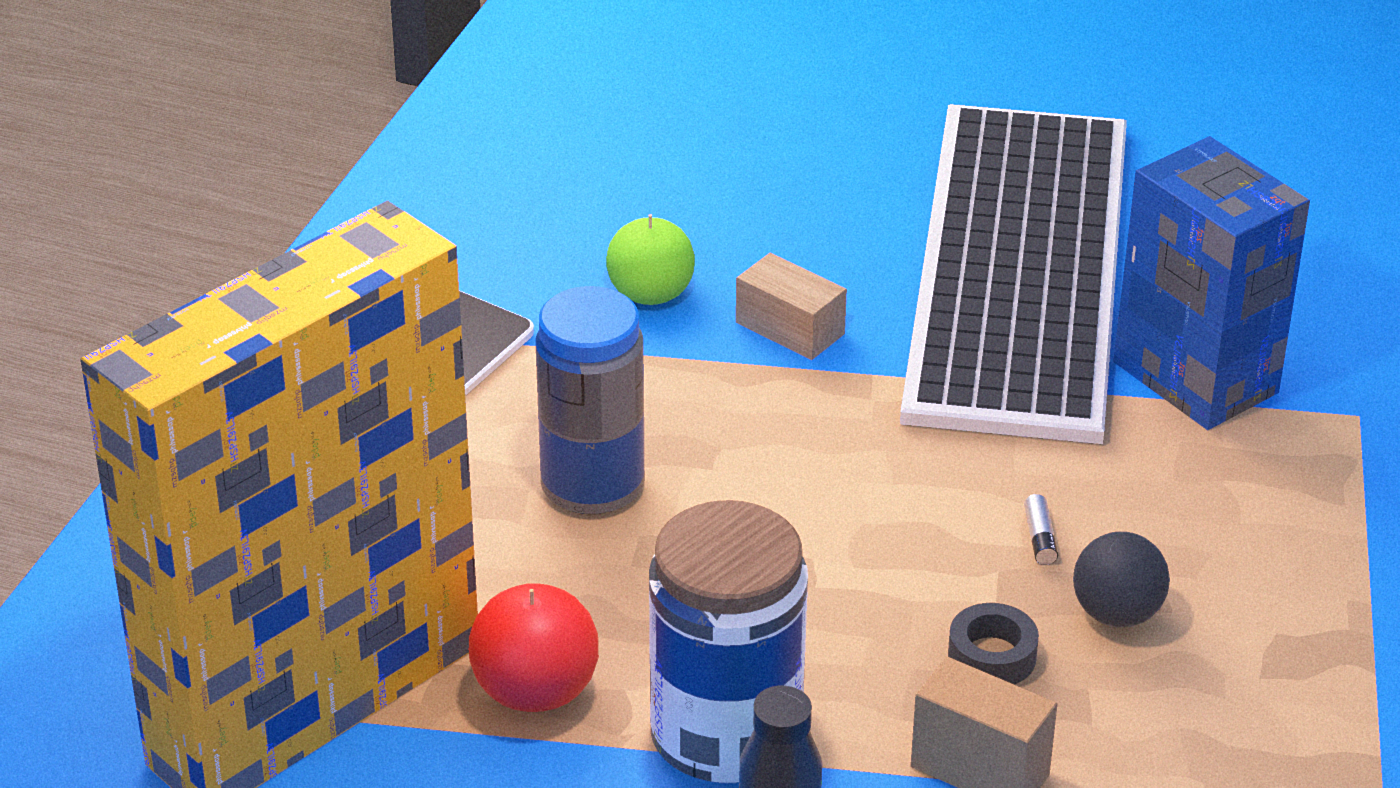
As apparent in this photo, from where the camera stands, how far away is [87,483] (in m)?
3.042

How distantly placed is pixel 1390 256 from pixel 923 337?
1.144 feet

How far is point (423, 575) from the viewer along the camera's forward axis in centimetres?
170.6

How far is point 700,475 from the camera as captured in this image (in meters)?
1.899

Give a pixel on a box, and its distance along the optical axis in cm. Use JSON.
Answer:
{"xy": [981, 730], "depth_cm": 165.3}

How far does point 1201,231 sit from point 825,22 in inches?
21.01

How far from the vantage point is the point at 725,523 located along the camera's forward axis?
1.646 metres

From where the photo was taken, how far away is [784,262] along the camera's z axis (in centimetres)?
201.0

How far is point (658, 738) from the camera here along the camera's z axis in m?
1.696

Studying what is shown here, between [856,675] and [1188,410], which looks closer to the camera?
[856,675]

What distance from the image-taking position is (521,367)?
1983 millimetres

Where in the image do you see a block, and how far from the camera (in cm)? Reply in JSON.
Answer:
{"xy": [790, 305], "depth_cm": 197.6}

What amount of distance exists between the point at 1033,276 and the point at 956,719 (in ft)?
1.521

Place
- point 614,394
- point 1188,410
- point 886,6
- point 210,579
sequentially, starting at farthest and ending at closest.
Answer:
point 886,6, point 1188,410, point 614,394, point 210,579

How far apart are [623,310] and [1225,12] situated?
2.401ft

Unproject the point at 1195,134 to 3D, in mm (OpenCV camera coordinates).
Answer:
(362, -189, 2198)

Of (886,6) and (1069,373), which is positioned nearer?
(1069,373)

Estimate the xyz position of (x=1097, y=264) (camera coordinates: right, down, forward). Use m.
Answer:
(0.270, -0.088, 2.046)

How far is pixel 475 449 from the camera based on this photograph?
1918 mm
